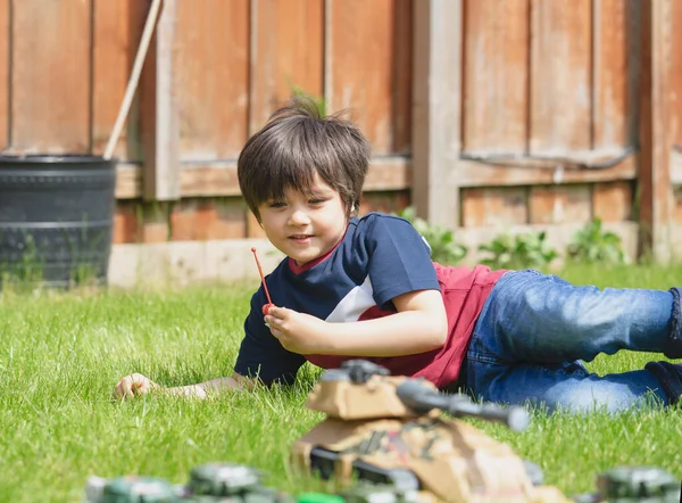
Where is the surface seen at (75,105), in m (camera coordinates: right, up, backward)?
(-1.18, 0.65, -9.84)

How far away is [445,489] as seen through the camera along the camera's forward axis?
3.59 meters

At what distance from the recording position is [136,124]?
33.2 ft

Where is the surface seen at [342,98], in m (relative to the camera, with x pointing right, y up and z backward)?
(0.01, 0.77, -11.08)

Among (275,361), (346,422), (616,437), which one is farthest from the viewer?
(275,361)

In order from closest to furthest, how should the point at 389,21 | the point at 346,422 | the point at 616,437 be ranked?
the point at 346,422, the point at 616,437, the point at 389,21

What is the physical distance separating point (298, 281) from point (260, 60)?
498 centimetres

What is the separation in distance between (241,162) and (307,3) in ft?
17.6

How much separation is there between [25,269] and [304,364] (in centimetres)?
285

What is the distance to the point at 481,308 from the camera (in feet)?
18.9

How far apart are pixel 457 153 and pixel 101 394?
19.6 feet

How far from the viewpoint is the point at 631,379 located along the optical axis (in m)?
5.71

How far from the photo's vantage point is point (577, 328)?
543cm

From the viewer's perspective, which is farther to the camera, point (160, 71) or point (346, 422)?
point (160, 71)

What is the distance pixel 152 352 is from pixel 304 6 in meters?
4.14

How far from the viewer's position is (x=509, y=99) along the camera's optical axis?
12.0 metres

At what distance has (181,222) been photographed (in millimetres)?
10385

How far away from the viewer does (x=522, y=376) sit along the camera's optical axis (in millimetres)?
5695

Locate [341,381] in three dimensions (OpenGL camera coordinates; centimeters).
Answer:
(0, -23, -396)

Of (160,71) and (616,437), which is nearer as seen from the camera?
(616,437)

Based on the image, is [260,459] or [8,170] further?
[8,170]

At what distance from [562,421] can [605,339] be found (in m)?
0.40

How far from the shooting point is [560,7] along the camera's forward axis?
12.2 metres
